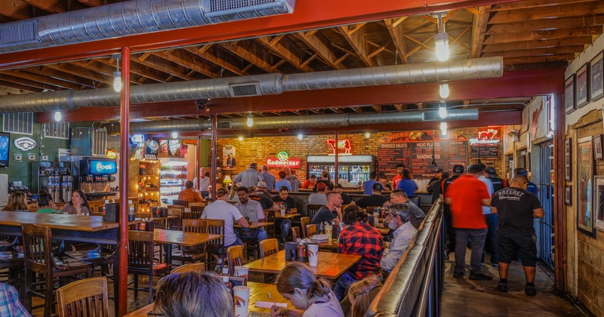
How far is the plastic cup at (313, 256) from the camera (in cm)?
391.0
